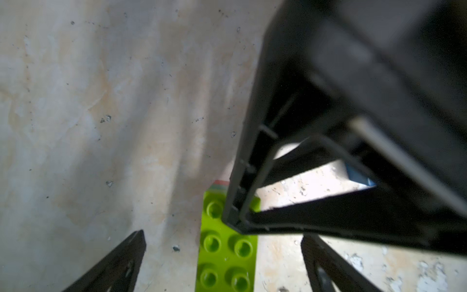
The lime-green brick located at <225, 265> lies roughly 1.2 cm from the fingertips.
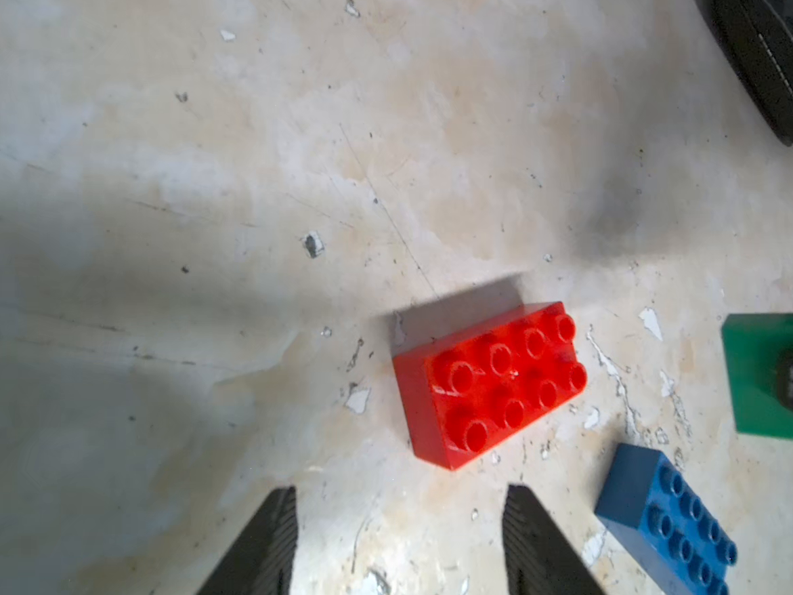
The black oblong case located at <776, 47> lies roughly 36.7 cm from the fingertips.
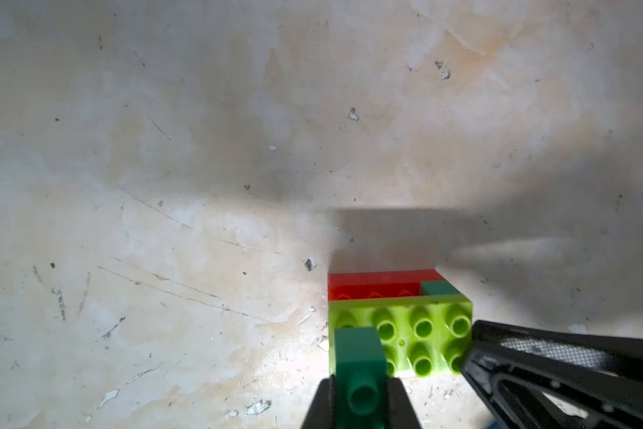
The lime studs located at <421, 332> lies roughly 4.5 cm from the fingertips.
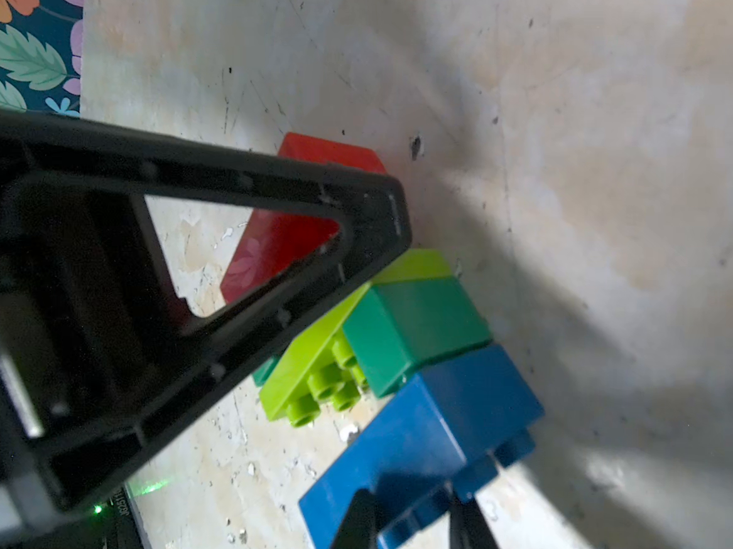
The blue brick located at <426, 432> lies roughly 2.6 cm from the fingertips.
